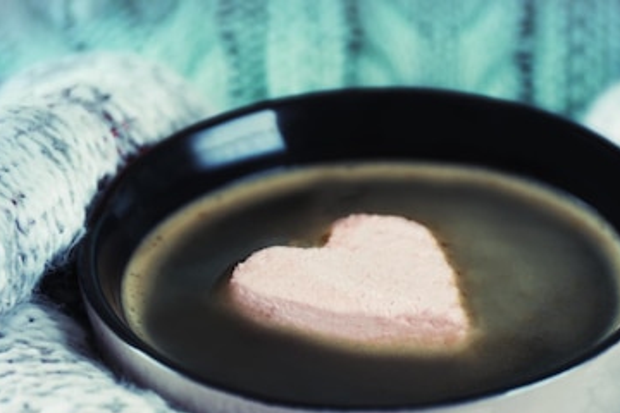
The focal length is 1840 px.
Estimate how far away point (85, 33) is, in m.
0.414
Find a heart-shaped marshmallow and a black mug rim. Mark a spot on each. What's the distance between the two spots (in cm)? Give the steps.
Heart-shaped marshmallow: pixel (359, 286), depth ≈ 32.2 cm
Black mug rim: pixel (376, 138), depth ≈ 36.4 cm
Offset across the image ≈ 3.1 cm
Depth offset = 36.4 - 32.2 = 4.2 cm
Distance = √(offset across the image² + depth offset²) = √(3.1² + 4.2²) = 5.2 cm
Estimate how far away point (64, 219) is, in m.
0.323
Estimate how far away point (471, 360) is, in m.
0.311
